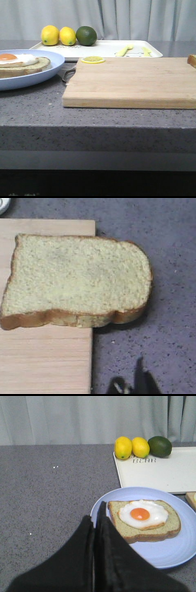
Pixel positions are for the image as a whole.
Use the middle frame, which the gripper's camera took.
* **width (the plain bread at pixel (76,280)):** 140 millimetres
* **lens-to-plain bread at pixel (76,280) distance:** 341 millimetres
